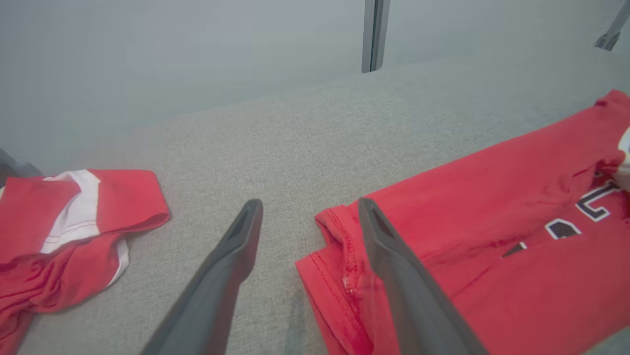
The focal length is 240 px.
Input: Tell me how far into the scene the point at (119, 263) sits, measured from the camera. No need to be exact.
Output: 19 centimeters
Input: Who's farther from the camera here, the point at (233, 258) or the point at (401, 56)?
Output: The point at (401, 56)
Input: is the point at (121, 268) closer than 10 centimeters to the camera
Return a boolean.
Output: False
Input: Looking at this photo, what's the depth of the point at (267, 314)? No need to be exact.
Output: 17 centimeters
Input: Is it the case that the point at (485, 209) lies farther from the camera than the point at (417, 76)? Return a boolean.
Output: False
Input: In three-dimensional space, how far apart are the point at (233, 258) and the point at (401, 56)? No need to be exact.
Output: 82 centimeters
